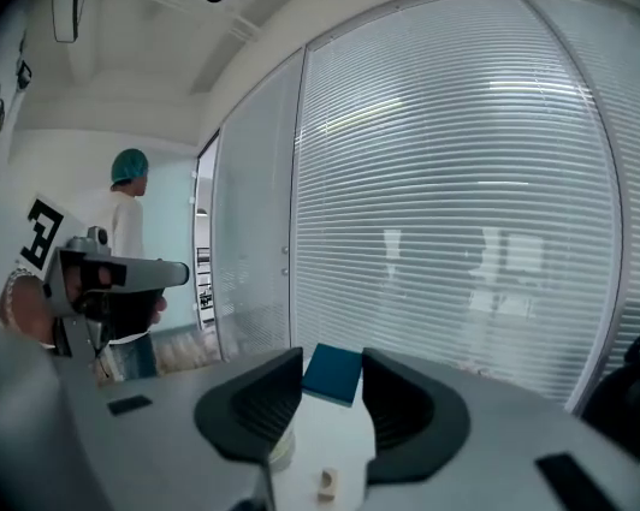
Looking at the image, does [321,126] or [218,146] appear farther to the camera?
[218,146]

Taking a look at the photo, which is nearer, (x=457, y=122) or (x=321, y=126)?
(x=457, y=122)

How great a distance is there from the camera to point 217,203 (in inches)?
55.86

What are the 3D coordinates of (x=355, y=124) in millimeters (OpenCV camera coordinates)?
(117, -477, 571)

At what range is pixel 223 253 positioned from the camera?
1.324m

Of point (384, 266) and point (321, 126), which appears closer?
point (384, 266)

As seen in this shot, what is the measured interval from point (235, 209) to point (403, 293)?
3.712 ft

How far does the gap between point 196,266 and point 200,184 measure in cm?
105.4

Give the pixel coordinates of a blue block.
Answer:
[333,374]

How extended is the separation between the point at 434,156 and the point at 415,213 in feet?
0.566

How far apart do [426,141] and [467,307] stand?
0.477m

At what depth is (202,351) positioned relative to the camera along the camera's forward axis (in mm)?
1663

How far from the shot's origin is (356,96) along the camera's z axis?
0.559 meters

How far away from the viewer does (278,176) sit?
835 mm

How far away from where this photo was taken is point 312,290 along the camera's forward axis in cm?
72.3

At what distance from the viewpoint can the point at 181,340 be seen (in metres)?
1.796

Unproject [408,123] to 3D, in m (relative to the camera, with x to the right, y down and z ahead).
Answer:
(0.259, -0.411, 0.447)

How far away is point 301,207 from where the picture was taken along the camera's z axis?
0.750 meters
